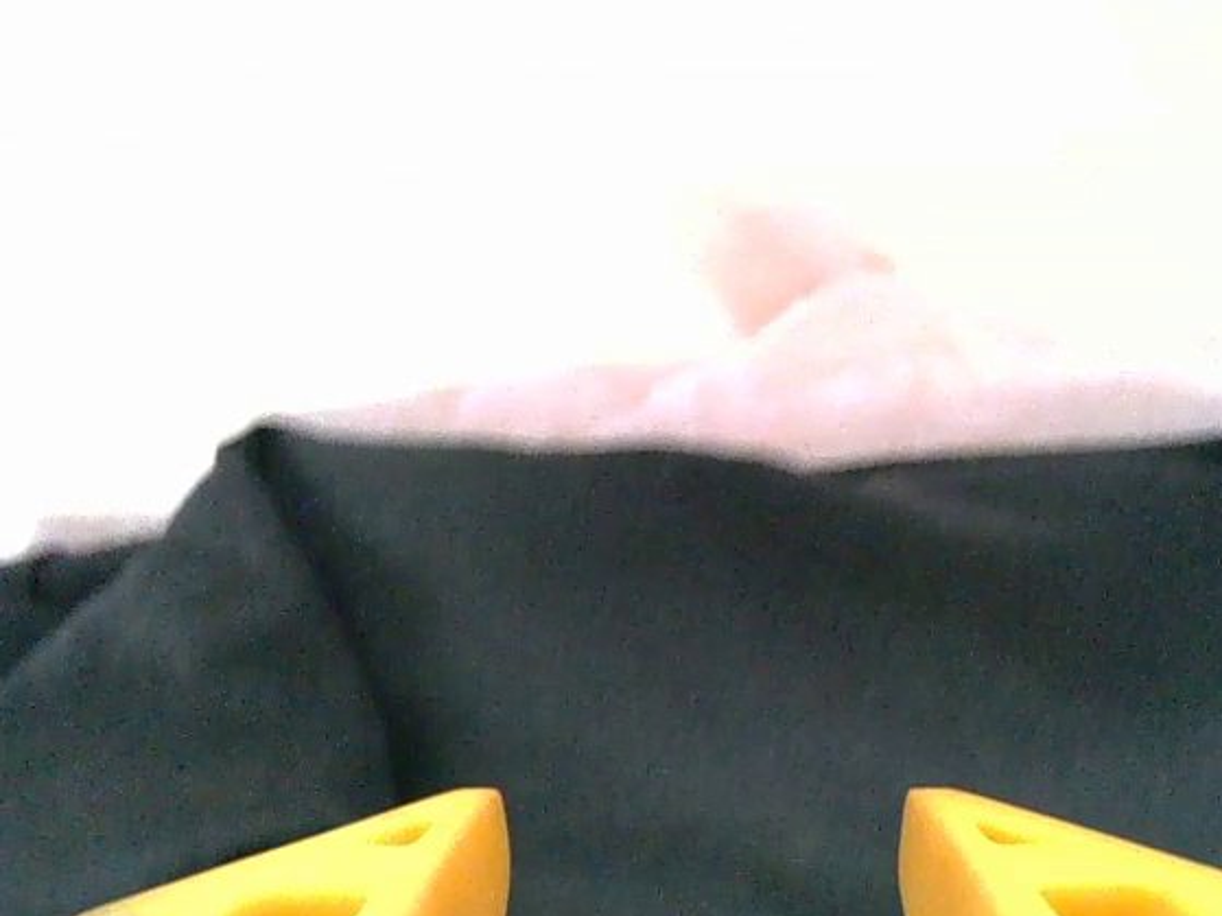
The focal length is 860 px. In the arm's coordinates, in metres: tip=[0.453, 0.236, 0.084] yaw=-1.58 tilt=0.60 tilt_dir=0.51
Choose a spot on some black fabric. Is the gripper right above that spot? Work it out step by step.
Black fabric: pixel (702, 661)
Spot straight below the gripper: (810, 734)
Gap right in the picture: about -0.019 m
Gap up in the picture: about 0.012 m
Picture right, in the arm's axes = (cos(yaw), sin(yaw)) = (cos(-1.58), sin(-1.58)) = (-0.009, -1.000)
Picture up, in the arm's axes = (-sin(yaw), cos(yaw)) = (1.000, -0.009)
Move = gap right * picture right + gap up * picture up = -0.019 * (-0.009, -1.000) + 0.012 * (1.000, -0.009) = (0.012, 0.019) m
Target = tip + move = (0.453, 0.236) + (0.012, 0.019) = (0.465, 0.255) m
Distance to move = sqrt(0.012^2 + 0.019^2) = 0.022 m
Lined up (within 0.02 m)? 0.022 >= 0.02, so no
